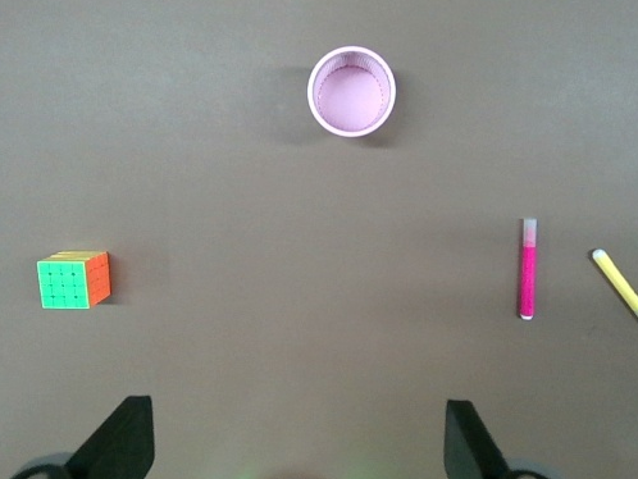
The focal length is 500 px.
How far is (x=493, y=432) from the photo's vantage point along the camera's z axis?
2.233 ft

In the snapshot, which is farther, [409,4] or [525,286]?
[525,286]

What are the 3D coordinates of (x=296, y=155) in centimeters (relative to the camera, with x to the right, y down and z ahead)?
(-2.8, -10.5, 62.2)

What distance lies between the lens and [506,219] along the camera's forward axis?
24.53 inches

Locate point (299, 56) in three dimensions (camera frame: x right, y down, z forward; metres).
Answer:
(-0.024, -0.220, 0.599)

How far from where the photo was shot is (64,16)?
60.5 centimetres

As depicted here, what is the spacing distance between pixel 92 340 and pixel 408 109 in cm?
52.1

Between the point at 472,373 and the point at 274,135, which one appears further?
the point at 472,373

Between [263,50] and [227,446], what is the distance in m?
0.538

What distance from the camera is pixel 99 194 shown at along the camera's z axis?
64.6 cm

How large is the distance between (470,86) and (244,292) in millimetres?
386

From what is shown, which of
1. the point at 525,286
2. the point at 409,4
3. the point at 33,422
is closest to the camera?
the point at 409,4

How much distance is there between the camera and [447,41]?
23.08 inches

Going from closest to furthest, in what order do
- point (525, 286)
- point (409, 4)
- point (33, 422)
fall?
point (409, 4)
point (525, 286)
point (33, 422)

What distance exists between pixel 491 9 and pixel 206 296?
1.644ft

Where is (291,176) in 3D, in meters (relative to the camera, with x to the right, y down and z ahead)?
(-0.034, -0.080, 0.628)

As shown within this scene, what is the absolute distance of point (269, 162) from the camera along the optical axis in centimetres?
62.6

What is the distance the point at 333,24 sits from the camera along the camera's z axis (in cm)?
59.0

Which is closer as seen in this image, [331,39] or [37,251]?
[331,39]

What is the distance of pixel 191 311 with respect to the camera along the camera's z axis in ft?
2.199

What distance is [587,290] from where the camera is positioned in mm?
635

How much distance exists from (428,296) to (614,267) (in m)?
0.238

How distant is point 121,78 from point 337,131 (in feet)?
0.961
